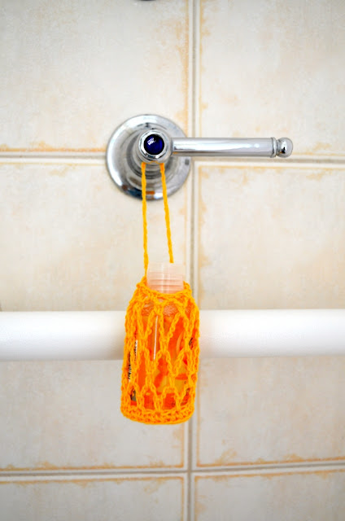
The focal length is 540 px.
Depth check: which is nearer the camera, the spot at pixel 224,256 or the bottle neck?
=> bottle neck
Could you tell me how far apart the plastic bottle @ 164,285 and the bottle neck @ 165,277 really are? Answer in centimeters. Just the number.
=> 0.5
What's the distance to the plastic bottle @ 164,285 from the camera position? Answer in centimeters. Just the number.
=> 36.1
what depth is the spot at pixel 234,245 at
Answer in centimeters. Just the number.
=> 47.0
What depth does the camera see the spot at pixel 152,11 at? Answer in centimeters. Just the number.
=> 45.5
